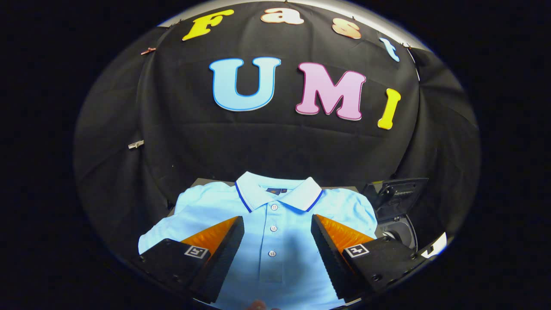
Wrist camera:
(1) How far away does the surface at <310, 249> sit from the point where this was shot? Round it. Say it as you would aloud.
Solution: Fourteen centimetres
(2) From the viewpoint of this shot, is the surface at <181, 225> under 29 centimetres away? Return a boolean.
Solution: True
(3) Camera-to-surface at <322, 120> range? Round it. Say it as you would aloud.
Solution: Sixty-five centimetres
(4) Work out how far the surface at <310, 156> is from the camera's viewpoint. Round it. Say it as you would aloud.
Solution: Seventy-four centimetres
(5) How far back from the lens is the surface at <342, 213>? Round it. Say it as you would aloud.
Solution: Twenty centimetres
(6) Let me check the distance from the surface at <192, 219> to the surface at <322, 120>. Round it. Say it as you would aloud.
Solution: Sixty-eight centimetres
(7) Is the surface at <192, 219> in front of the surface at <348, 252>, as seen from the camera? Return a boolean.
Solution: False
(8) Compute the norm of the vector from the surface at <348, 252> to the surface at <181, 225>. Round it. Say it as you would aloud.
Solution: Twenty-two centimetres
